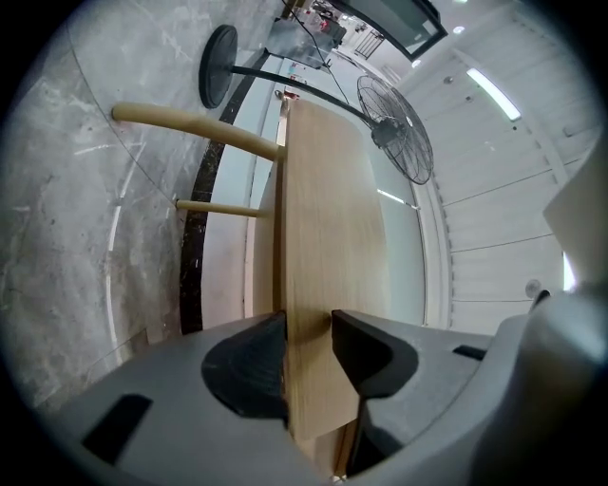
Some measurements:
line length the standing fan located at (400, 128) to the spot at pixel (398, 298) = 155 cm.
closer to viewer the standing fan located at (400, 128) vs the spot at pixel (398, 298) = The standing fan located at (400, 128).
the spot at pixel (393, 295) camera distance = 130 cm.
